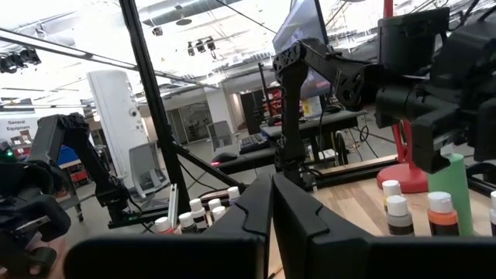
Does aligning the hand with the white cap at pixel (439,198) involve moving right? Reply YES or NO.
YES
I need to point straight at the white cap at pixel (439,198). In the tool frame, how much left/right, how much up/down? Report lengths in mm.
right 257; down 142
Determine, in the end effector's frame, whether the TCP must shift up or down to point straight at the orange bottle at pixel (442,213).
down
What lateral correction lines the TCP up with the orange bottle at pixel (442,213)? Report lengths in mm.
right 259
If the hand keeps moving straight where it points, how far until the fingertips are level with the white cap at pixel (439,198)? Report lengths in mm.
204
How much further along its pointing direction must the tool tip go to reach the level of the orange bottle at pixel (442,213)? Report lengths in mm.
195
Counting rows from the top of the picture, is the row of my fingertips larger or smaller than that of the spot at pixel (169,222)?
smaller
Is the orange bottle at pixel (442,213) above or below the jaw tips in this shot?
below
